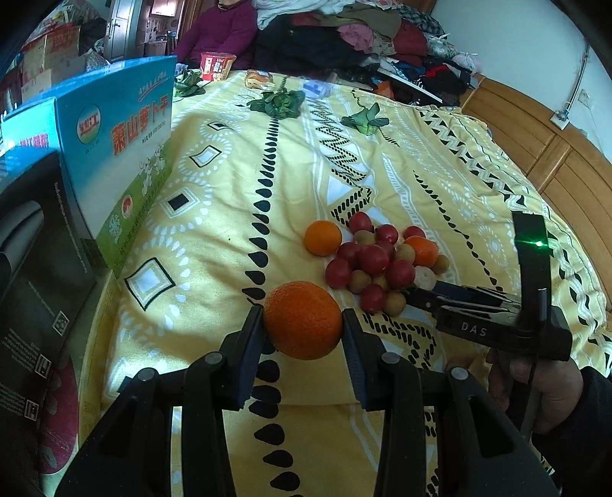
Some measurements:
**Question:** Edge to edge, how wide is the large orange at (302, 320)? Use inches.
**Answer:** Roughly 1.4 in.

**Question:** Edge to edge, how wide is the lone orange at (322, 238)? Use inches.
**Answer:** Roughly 1.4 in.

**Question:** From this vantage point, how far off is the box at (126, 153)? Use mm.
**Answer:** Roughly 134 mm.

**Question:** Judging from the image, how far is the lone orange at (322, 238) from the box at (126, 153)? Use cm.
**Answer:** Roughly 19.4 cm.

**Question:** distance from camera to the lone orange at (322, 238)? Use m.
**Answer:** Roughly 0.226 m.

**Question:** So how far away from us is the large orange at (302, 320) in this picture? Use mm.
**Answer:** Roughly 100 mm.

